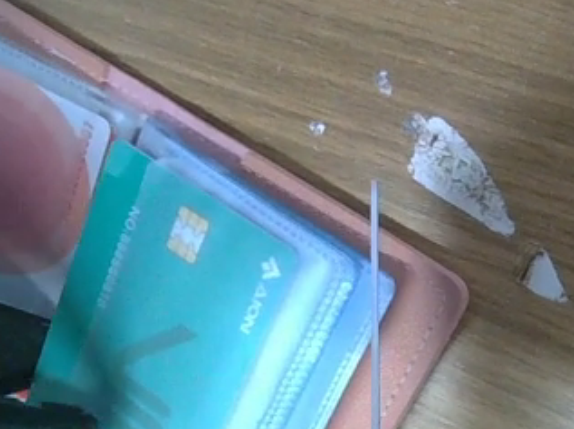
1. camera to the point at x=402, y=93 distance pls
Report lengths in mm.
144 mm
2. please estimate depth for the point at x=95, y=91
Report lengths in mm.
180 mm
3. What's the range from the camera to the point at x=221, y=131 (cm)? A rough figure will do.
17 cm
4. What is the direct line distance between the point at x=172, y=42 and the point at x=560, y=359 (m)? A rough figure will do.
0.11 m
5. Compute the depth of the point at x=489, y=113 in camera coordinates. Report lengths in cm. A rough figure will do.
14 cm
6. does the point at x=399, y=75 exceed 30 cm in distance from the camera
no
